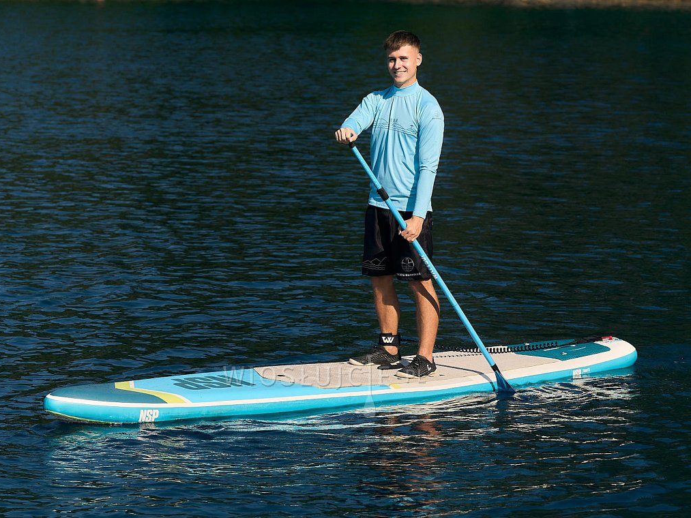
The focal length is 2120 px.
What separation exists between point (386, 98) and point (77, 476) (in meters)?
5.28

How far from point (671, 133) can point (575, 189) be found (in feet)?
47.7

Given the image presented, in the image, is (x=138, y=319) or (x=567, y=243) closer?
(x=138, y=319)

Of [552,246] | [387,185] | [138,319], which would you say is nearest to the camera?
[387,185]

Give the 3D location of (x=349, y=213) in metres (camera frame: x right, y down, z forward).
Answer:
(0.08, -0.87, 40.94)

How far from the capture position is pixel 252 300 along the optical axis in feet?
95.3

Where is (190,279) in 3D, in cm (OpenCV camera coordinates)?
(-229, 30, 3137)

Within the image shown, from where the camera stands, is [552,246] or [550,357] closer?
[550,357]

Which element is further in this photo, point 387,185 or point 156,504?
point 387,185

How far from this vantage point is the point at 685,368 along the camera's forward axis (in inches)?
915

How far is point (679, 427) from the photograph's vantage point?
20021 mm

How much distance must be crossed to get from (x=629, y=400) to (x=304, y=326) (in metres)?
6.21

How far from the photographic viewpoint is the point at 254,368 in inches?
856

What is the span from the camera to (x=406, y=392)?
21107mm

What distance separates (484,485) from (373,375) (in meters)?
4.34

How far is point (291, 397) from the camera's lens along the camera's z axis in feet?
67.1

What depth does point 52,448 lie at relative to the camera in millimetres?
18681

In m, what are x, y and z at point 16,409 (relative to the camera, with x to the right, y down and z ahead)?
(-3.20, 1.47, 20.64)

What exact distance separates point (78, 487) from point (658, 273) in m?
16.3

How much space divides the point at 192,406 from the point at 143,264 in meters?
13.4

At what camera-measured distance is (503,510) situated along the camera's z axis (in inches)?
649

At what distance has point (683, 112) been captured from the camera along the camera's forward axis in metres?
67.0

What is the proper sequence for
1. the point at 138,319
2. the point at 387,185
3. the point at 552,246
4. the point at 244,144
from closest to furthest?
1. the point at 387,185
2. the point at 138,319
3. the point at 552,246
4. the point at 244,144
